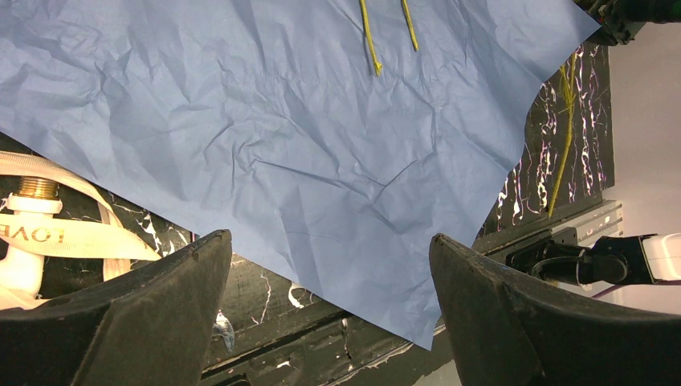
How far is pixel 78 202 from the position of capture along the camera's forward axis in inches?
9.95

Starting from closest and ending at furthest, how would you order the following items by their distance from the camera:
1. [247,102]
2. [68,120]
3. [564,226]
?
1. [68,120]
2. [247,102]
3. [564,226]

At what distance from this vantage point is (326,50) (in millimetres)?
355

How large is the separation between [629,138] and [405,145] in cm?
57.0

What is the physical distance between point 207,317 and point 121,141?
0.676ft

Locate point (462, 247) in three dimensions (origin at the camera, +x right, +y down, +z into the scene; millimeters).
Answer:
(44, 18, 120)

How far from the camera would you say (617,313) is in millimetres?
62

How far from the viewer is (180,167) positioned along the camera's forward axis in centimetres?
28.4

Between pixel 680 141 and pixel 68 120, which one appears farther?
pixel 680 141

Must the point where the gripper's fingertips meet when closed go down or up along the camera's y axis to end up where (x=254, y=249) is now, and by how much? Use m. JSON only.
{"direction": "down", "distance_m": 0.030}

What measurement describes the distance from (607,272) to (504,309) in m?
0.516

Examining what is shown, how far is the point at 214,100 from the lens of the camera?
30.0 centimetres

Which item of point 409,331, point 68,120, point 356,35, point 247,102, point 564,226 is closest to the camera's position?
point 68,120

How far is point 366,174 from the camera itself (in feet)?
1.255

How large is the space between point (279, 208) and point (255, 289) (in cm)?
7.9

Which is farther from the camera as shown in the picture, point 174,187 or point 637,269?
point 637,269

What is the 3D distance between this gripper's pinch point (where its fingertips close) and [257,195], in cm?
18.2

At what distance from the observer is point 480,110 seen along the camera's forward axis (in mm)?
469

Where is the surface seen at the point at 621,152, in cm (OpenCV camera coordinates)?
(58.2, -8.9, 69.4)

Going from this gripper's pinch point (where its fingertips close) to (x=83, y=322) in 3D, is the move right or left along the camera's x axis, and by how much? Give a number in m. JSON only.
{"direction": "left", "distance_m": 0.043}

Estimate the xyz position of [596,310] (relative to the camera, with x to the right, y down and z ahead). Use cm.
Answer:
(5.0, 2.2, 6.6)

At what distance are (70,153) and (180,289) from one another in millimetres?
218

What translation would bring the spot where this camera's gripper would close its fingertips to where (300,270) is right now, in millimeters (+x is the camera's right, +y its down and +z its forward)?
(-30, 54, 189)

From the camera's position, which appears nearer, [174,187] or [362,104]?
[174,187]

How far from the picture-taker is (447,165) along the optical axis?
44.7 centimetres

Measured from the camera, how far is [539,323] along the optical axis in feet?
0.229

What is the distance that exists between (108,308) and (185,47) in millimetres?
275
